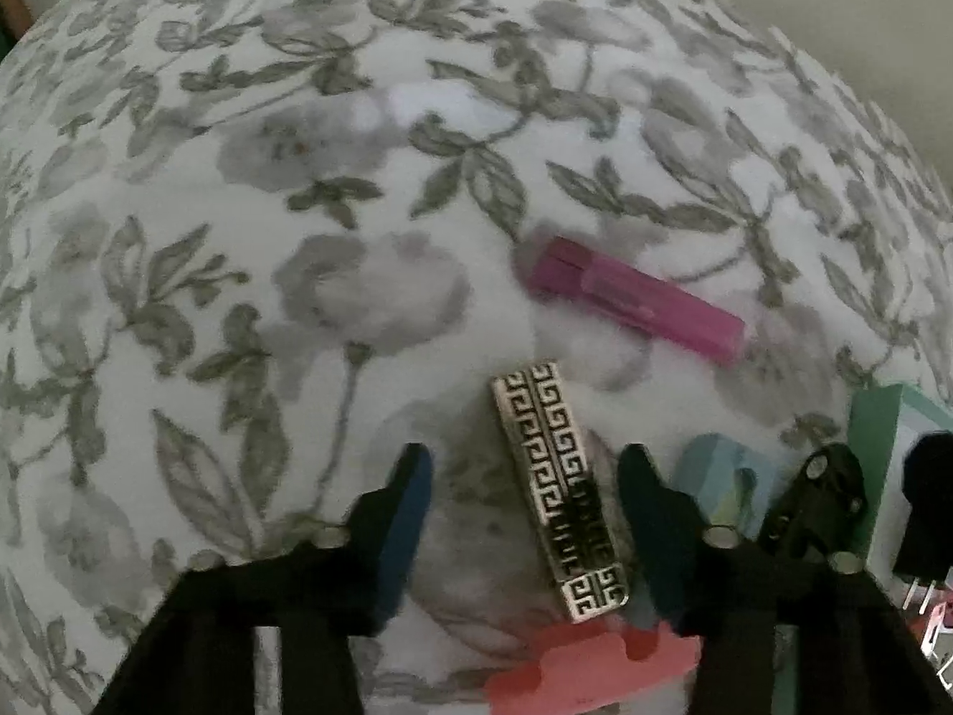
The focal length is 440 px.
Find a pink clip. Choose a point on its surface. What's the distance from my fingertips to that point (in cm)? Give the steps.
Where the fingertips would meet: pixel (520, 456), depth ~ 13.1 cm
Pink clip: pixel (634, 297), depth ~ 14.5 cm
Ahead = object depth - fingertip depth = 14.5 - 13.1 = 1.4 cm
Right of the fingertips ~ 3.9 cm
Down from the fingertips ~ -4.9 cm
Straight-line distance = sqrt(ahead**2 + right**2 + down**2) = sqrt(1.4**2 + 3.9**2 + (-4.9)**2) = 6.4 cm
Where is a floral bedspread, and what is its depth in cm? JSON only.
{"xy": [308, 172], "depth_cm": 14.6}
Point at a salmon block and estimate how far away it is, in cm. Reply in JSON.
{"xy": [588, 674], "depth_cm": 10.2}
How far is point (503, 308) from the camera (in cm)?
14.6
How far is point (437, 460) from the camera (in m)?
0.130
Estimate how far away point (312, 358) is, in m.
0.131
